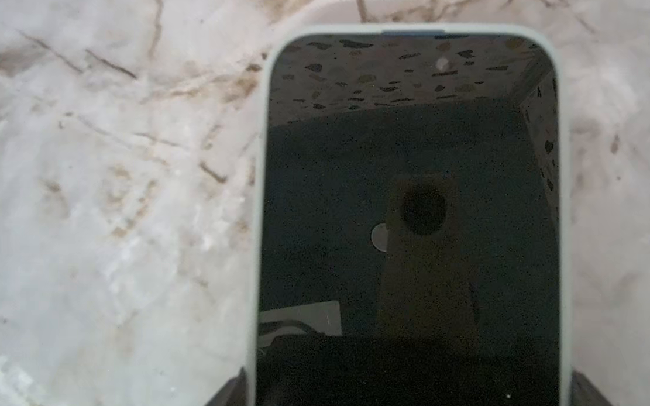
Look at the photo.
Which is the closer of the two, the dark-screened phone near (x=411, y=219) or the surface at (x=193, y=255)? the dark-screened phone near (x=411, y=219)
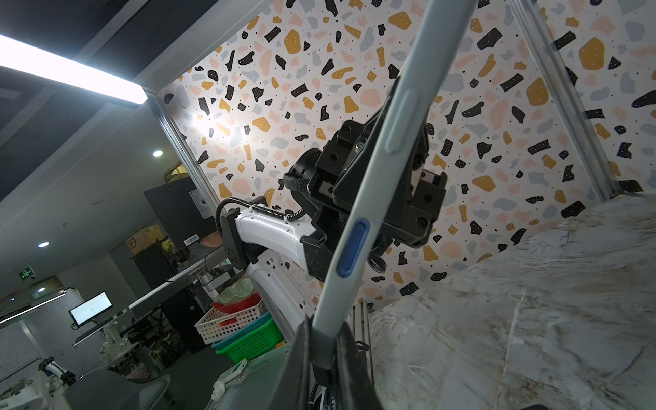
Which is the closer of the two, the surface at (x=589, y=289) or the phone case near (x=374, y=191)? the phone case near (x=374, y=191)
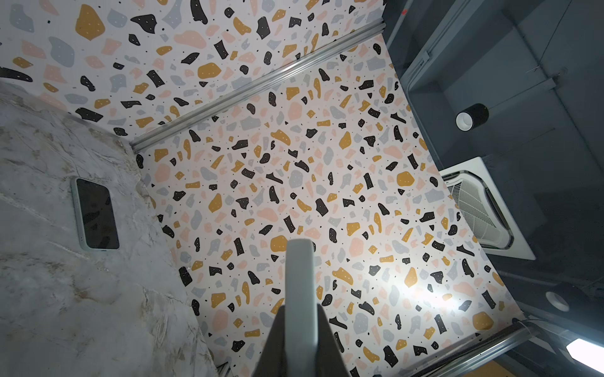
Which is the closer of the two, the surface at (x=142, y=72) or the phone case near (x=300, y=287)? the phone case near (x=300, y=287)
